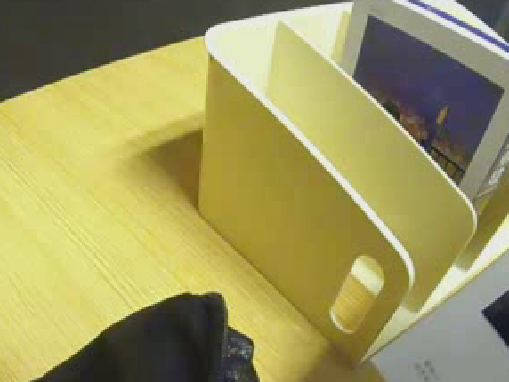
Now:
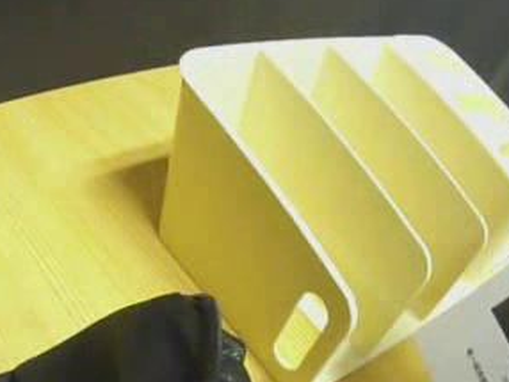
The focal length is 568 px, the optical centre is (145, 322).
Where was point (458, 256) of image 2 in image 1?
[498, 205]
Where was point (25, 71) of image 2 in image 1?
[39, 62]
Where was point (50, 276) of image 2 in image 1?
[98, 263]
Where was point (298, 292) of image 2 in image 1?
[349, 256]
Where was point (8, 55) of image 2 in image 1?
[20, 48]
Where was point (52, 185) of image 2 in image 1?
[84, 172]
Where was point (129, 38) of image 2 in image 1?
[139, 18]
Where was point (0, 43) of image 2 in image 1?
[11, 37]
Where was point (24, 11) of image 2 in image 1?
[30, 2]
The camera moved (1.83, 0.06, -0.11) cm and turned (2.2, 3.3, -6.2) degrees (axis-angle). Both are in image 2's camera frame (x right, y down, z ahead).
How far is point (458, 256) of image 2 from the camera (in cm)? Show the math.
Match in image 1: (498, 205)
Lens distortion: too large to triangulate
Depth by eye ≈ 41.8 cm
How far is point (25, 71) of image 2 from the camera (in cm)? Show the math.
Match in image 1: (39, 62)
Lens distortion: too large to triangulate
Depth by eye ≈ 55.3 cm
